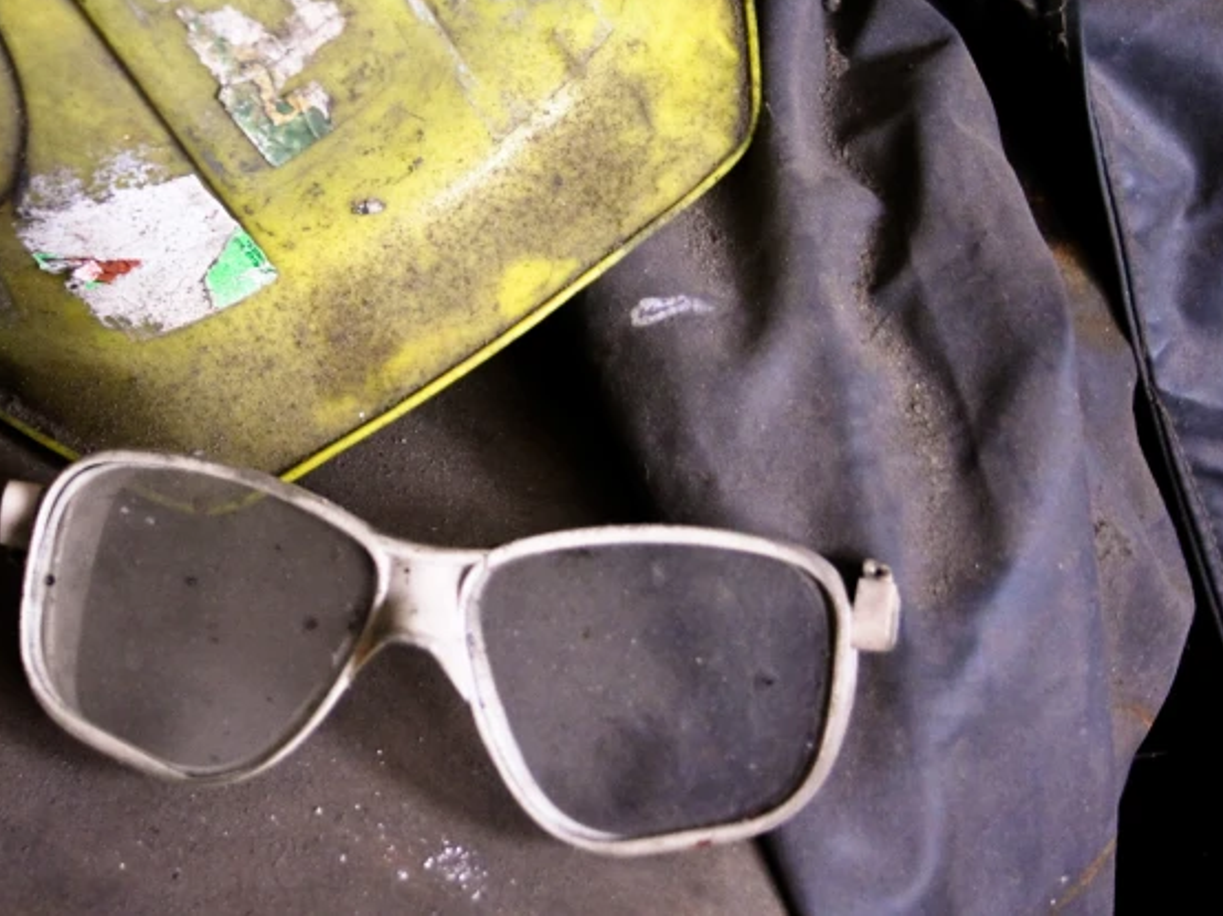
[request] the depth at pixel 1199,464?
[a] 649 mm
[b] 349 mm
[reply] b
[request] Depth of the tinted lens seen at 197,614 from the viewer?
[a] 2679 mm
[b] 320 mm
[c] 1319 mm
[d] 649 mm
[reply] b
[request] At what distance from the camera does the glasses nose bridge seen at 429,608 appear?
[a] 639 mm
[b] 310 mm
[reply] b
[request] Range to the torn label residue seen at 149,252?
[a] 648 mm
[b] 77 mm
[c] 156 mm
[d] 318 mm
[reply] d
